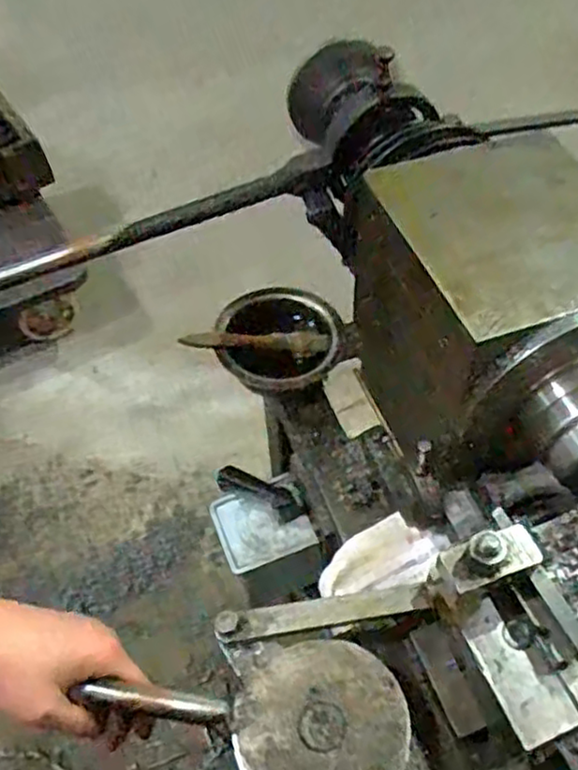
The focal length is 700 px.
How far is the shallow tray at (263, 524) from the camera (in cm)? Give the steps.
Opposite edges: (217, 536), (301, 503)
Actual size across the line of sight ≈ 9.3 cm
Size in pixels = √((301 − 217)² + (536 − 503)²) = 90 px
Distance = focal length × actual size ÷ size in pixels = 700 × 9.3 ÷ 90 = 72.3 cm
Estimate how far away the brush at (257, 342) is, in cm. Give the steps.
Opposite edges: (178, 343), (330, 343)
Actual size across the line of sight ≈ 15.8 cm
Size in pixels = 330 − 178 = 152 px
Distance = focal length × actual size ÷ size in pixels = 700 × 15.8 ÷ 152 = 72.8 cm
